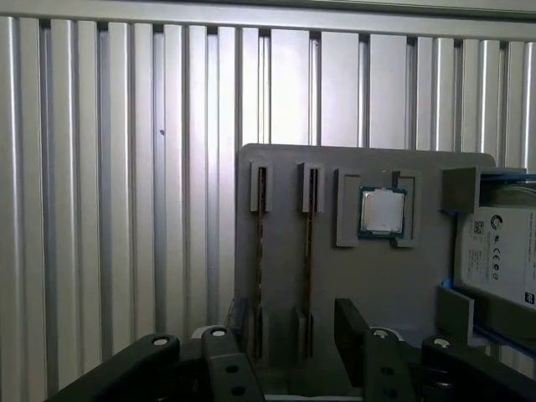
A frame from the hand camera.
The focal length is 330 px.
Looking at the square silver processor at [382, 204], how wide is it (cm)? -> It measures about 3.2 cm.
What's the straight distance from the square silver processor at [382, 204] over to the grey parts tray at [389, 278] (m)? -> About 0.061 m.
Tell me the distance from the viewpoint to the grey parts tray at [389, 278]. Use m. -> Roughly 0.259 m.
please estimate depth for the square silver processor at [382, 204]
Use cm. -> About 24.4 cm.
